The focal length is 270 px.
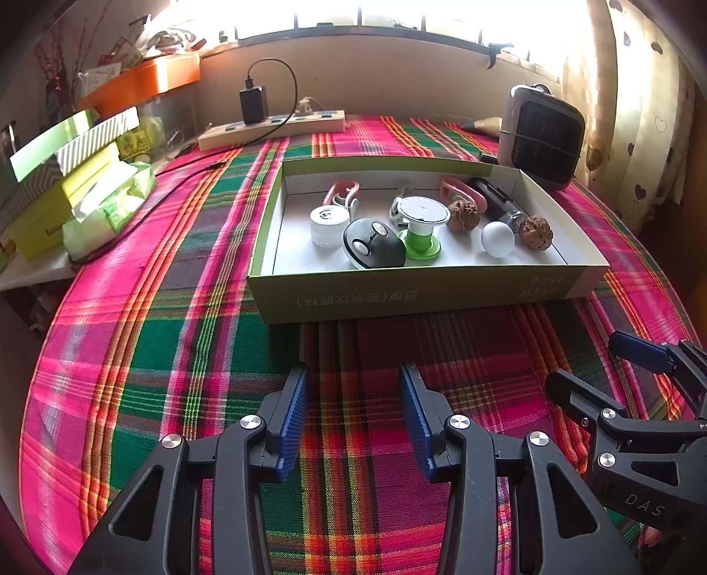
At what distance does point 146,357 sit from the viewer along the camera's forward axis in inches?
5.08

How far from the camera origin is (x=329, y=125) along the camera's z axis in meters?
0.365

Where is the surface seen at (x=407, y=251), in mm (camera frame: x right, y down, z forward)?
(36, -33, 174)

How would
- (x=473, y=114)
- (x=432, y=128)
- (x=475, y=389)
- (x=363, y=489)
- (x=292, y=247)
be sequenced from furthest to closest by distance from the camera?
1. (x=473, y=114)
2. (x=432, y=128)
3. (x=292, y=247)
4. (x=475, y=389)
5. (x=363, y=489)

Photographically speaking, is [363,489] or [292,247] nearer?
[363,489]

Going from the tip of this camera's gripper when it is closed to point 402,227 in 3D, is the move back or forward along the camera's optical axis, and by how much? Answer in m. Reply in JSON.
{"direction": "forward", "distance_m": 0.068}

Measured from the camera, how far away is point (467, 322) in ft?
0.483

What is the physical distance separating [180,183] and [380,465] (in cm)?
34.8

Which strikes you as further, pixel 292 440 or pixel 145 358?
pixel 145 358

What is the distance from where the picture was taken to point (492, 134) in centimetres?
41.9

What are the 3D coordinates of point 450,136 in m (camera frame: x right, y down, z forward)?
(0.172, -0.293, 0.399)

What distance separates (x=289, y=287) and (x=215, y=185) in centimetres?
22.6

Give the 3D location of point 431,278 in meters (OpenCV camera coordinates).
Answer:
(0.037, -0.011, 0.126)

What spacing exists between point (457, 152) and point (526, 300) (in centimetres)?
28.7

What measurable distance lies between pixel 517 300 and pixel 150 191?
405 mm

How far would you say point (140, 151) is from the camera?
35.9cm

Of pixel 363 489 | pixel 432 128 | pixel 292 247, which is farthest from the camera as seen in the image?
pixel 432 128

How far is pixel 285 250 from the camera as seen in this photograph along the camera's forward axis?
0.181 metres

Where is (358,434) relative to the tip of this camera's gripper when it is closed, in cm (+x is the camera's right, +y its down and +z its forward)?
(0.2, 2.4, -2.1)

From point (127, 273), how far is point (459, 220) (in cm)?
27.5

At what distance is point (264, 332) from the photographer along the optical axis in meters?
0.143

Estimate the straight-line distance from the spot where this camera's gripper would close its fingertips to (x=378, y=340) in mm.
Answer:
22

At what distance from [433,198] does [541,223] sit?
100 mm

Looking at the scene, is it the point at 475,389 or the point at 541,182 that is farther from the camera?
the point at 541,182

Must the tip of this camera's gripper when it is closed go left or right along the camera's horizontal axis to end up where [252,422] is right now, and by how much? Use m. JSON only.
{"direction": "left", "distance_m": 0.032}

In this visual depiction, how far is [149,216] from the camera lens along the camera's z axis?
0.751 feet

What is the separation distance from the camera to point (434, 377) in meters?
0.127
